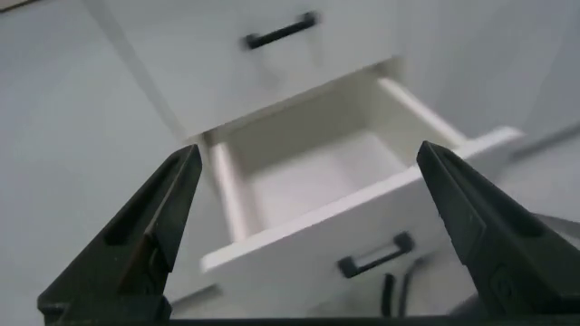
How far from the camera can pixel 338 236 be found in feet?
0.999

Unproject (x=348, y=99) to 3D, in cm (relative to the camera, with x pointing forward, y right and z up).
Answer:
(67.0, 14.1, 15.7)

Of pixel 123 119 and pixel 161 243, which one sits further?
pixel 123 119

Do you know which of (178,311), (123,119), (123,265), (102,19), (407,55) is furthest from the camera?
(178,311)

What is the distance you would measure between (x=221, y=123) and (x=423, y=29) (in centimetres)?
35.3

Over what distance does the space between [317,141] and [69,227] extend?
0.468 m

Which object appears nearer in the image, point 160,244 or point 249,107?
point 160,244

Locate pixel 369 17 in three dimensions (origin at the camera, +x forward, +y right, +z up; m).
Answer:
(0.412, 0.118, 0.213)

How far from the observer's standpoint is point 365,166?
0.556 metres

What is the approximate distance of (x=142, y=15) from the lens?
31.5cm

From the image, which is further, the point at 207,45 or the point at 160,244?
the point at 207,45

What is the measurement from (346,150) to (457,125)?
0.293 m

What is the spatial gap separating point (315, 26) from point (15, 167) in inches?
17.11

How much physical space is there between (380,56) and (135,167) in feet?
1.363

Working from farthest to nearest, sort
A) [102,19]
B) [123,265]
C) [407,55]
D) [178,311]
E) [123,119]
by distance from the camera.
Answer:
1. [178,311]
2. [407,55]
3. [123,119]
4. [102,19]
5. [123,265]

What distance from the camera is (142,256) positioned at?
74mm

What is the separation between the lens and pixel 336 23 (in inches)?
15.75

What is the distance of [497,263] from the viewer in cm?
8.0

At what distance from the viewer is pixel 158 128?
0.408m

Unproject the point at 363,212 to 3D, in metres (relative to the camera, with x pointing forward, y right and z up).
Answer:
(0.289, 0.076, -0.045)

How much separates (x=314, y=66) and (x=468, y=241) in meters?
0.383

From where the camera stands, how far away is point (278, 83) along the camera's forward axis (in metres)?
0.430

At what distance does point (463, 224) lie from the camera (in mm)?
95
